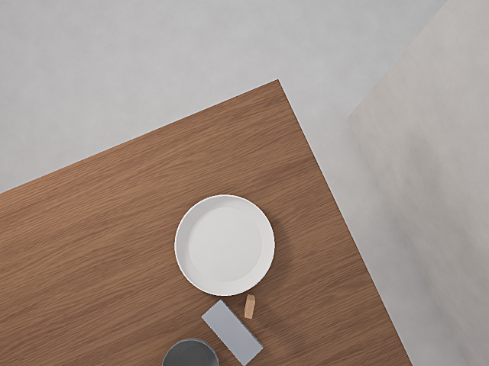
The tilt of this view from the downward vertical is 8°.
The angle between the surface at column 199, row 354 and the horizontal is 0°.
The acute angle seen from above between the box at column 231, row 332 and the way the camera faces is 43°.
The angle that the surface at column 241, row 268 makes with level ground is 0°.
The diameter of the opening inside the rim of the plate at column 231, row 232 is 0.15 m.
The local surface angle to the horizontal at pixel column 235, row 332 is 0°.
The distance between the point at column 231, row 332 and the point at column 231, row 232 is 0.15 m.
